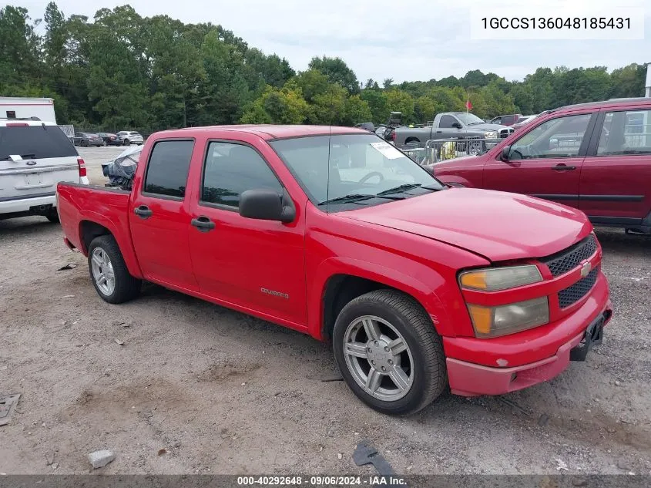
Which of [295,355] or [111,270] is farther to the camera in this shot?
[111,270]

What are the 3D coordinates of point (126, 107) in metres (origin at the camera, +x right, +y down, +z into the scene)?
(-24.97, -17.13, 67.69)

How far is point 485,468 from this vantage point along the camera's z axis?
2.76m

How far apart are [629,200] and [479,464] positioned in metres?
4.40

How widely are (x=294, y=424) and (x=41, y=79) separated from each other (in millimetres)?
83425

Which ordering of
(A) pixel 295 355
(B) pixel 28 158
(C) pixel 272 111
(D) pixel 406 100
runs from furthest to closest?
(D) pixel 406 100
(C) pixel 272 111
(B) pixel 28 158
(A) pixel 295 355

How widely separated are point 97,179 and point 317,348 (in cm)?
1422

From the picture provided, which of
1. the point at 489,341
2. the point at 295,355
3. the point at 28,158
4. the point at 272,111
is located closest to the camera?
the point at 489,341

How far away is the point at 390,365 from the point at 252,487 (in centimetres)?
101

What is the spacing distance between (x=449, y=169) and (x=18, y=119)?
730 centimetres

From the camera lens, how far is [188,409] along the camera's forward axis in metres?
3.45

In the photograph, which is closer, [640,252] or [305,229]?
[305,229]

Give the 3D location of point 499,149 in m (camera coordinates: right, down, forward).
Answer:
(2.22, -1.21, 6.86)

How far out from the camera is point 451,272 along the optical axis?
9.15 ft

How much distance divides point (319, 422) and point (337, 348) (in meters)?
0.46

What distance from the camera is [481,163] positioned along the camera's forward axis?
6977mm

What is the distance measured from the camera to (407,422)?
3.19 m

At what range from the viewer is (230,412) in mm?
3383

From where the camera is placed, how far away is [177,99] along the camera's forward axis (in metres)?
69.2

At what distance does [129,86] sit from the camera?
68.9 meters

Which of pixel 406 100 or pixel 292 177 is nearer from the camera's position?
pixel 292 177

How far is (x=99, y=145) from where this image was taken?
4747cm

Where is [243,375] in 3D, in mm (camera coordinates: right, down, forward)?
(-592, 946, 3867)
